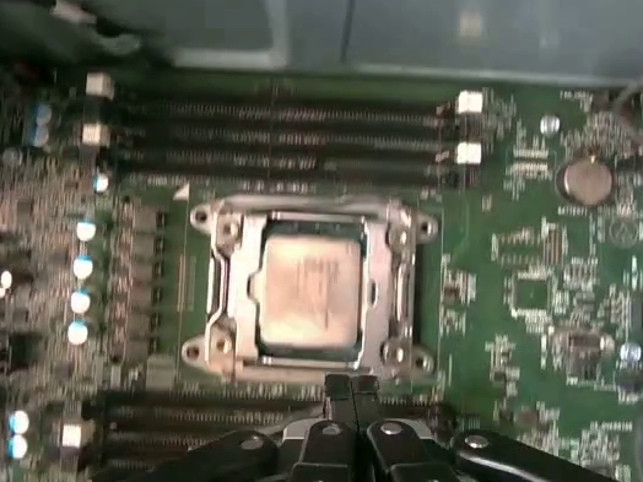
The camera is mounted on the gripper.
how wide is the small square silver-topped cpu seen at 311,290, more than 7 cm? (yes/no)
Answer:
No
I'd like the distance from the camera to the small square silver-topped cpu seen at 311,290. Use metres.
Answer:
The depth is 0.194 m.
